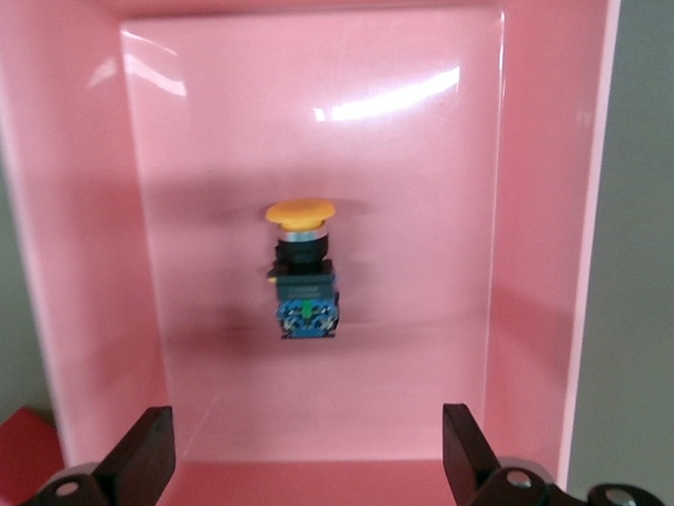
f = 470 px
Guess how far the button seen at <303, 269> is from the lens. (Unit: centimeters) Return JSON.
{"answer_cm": 26.9}
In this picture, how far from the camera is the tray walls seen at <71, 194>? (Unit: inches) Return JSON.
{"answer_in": 9.1}
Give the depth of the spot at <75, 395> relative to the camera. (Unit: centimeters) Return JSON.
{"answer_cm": 23.6}
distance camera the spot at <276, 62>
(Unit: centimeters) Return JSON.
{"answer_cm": 26.3}
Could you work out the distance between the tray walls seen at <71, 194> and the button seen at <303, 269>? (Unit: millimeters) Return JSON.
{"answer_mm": 124}
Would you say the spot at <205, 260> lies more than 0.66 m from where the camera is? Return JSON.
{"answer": false}
